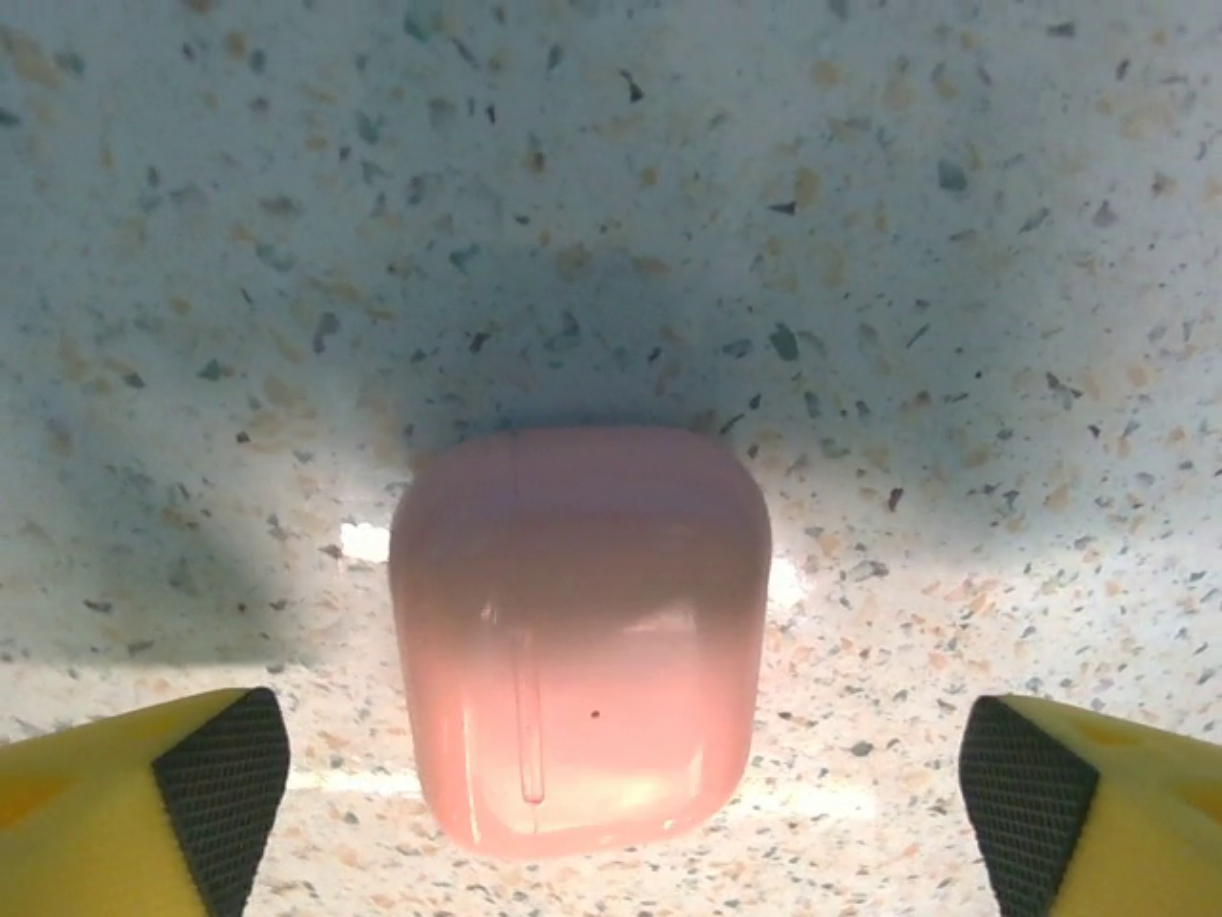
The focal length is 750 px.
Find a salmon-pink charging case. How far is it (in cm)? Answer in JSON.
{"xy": [579, 572], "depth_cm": 8.0}
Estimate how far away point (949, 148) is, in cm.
8.4
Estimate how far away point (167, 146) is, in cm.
7.4
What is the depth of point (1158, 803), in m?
0.062
